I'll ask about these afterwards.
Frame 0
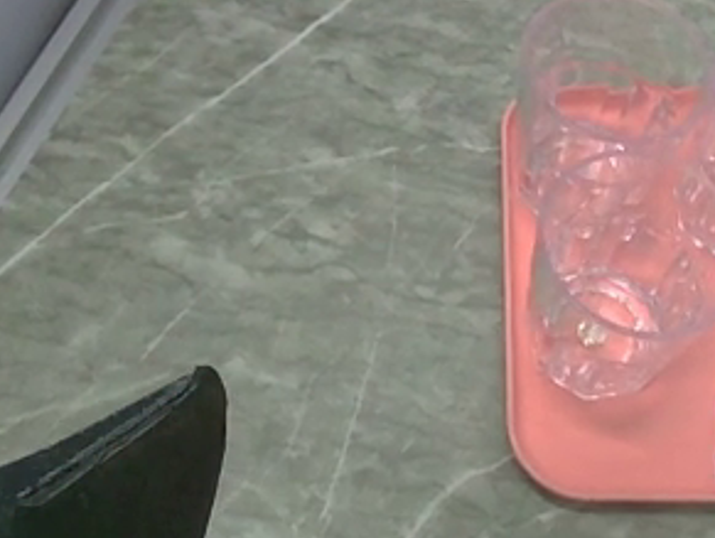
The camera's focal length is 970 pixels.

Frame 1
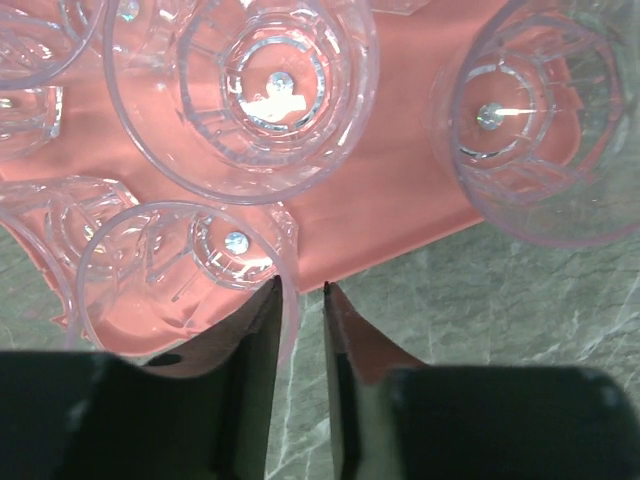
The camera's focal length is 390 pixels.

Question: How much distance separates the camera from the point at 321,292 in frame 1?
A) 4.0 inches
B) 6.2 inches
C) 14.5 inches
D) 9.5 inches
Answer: D) 9.5 inches

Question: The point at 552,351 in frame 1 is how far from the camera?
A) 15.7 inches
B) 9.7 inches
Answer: B) 9.7 inches

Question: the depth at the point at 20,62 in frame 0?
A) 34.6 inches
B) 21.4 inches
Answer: B) 21.4 inches

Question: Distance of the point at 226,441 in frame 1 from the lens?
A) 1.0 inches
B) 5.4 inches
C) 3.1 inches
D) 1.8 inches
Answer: C) 3.1 inches

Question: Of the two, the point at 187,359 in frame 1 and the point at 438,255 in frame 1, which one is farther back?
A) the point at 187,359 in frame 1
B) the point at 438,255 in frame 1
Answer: B) the point at 438,255 in frame 1

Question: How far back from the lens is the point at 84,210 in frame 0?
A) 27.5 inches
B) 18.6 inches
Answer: B) 18.6 inches

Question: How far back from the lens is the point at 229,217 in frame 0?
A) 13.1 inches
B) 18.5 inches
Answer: B) 18.5 inches

